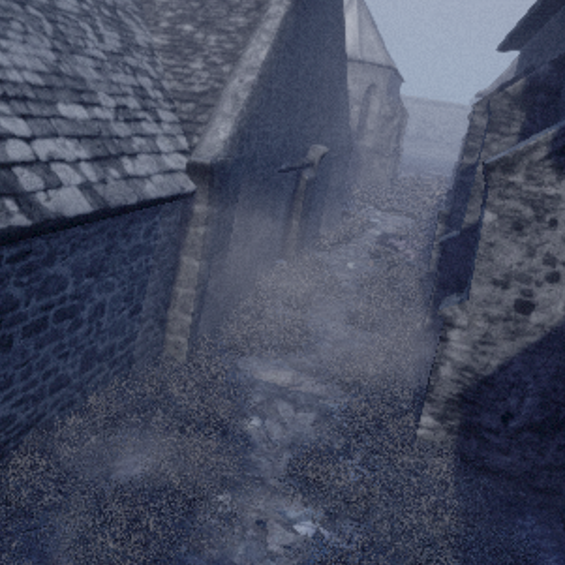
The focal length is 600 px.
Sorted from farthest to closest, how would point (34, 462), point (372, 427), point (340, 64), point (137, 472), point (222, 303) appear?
point (340, 64) > point (222, 303) > point (372, 427) > point (137, 472) > point (34, 462)

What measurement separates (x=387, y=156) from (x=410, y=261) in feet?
62.2

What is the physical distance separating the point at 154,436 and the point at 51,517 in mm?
1727

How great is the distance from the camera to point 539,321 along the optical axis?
285 inches

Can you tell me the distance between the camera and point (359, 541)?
6.04 meters

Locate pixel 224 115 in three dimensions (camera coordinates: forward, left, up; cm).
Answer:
(923, 93, 268)

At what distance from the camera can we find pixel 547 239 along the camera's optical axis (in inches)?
275

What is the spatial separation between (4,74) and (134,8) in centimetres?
571

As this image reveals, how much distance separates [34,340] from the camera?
6.12 metres

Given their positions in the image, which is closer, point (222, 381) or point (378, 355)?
point (222, 381)

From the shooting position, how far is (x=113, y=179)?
6.79m

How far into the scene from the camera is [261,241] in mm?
12883

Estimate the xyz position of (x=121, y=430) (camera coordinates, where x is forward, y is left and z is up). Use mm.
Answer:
(7213, 1843, -1625)

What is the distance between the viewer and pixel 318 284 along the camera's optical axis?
1439 centimetres

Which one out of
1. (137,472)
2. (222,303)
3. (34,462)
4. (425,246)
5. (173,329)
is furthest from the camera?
(425,246)

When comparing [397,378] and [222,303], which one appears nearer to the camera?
[397,378]

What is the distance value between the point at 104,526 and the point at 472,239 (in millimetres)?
8153

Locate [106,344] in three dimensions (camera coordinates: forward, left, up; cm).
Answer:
(762, 218, -71)

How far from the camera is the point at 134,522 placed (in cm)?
597

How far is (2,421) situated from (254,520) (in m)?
2.68

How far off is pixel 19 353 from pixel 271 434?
138 inches

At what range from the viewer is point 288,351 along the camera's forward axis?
427 inches

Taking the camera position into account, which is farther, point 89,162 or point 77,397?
point 77,397
